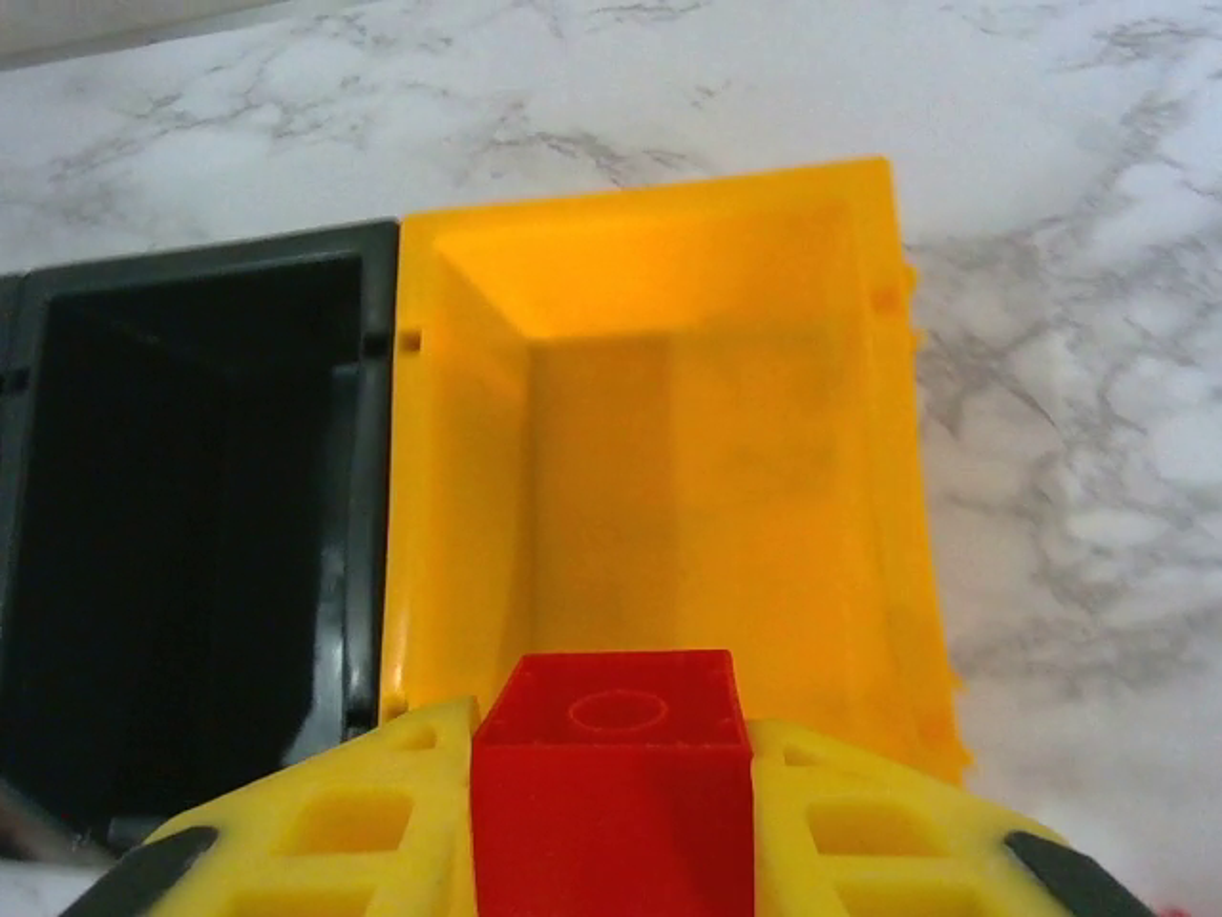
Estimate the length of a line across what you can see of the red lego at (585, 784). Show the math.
Actual span ≈ 2.6 cm
Edges: (472, 784), (751, 784)
Span in the image = 751 − 472 = 279 px
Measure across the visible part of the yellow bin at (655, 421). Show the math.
Actual span ≈ 11.8 cm
Edges: (390, 529), (917, 469)
Span in the image = √((917 − 390)² + (529 − 469)²) = 530 px
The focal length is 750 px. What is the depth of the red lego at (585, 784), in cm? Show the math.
Distance from the camera = focal length × actual span / span in the image = 750 × 2.6 / 279 = 7.0 cm
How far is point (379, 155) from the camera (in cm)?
29.3
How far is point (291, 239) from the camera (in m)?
0.199
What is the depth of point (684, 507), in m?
0.239
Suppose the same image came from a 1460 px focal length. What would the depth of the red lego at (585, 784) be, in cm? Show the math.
Distance from the camera = focal length × actual span / span in the image = 1460 × 2.6 / 279 = 13.6 cm
